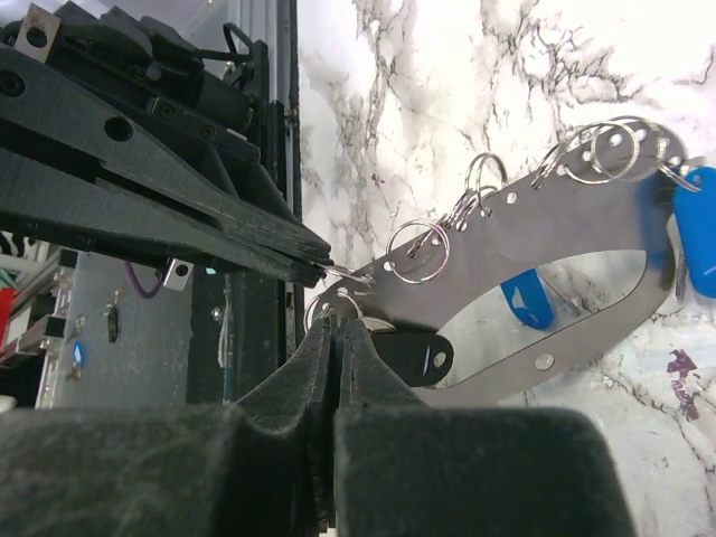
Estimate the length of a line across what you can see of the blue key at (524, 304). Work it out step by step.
Real size ≈ 1.6 cm
Opposite edges: (512, 310), (546, 296)
Apparent size = sqrt((546 - 512)^2 + (310 - 296)^2) = 37 px
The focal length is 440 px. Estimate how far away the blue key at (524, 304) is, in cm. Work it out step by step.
Depth = focal length * real size / apparent size = 440 * 1.6 / 37 = 19.0 cm
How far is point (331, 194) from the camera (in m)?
0.327
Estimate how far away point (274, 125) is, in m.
0.404
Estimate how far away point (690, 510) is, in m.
0.153
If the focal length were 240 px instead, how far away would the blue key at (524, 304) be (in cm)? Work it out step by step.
Depth = focal length * real size / apparent size = 240 * 1.6 / 37 = 10.4 cm
